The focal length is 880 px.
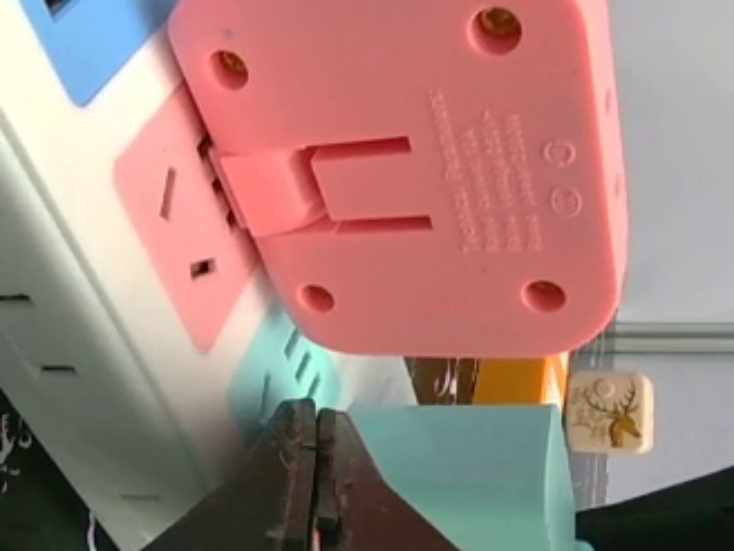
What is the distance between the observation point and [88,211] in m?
0.106

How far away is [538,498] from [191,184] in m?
0.081

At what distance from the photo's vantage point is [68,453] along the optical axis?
0.133 meters

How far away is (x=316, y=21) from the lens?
10.8cm

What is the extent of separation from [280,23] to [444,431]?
0.289 feet

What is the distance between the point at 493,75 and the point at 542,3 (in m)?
0.010

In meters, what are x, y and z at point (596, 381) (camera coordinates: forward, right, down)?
(0.612, 0.159, 0.075)

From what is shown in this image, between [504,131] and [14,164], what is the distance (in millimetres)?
58

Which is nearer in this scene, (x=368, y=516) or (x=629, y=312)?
(x=368, y=516)

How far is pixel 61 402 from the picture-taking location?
124 mm

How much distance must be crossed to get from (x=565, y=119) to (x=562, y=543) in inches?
3.73

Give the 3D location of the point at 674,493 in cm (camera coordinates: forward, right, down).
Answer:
(21.4, 7.5, 5.4)

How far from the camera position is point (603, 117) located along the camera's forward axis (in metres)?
0.108

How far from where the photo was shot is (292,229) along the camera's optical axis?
0.132m

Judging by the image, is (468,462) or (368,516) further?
(468,462)

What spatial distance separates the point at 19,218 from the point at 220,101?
3.3cm

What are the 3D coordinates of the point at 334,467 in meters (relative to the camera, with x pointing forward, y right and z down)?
(0.113, -0.004, 0.025)

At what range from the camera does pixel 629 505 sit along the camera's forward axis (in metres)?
0.216

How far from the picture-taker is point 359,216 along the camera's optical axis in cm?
12.5

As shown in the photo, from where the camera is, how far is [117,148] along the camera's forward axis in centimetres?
11.1

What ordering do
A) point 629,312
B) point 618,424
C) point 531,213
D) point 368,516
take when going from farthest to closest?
point 629,312, point 618,424, point 531,213, point 368,516

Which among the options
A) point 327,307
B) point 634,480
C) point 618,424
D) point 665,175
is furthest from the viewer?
point 634,480

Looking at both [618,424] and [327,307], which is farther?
[618,424]
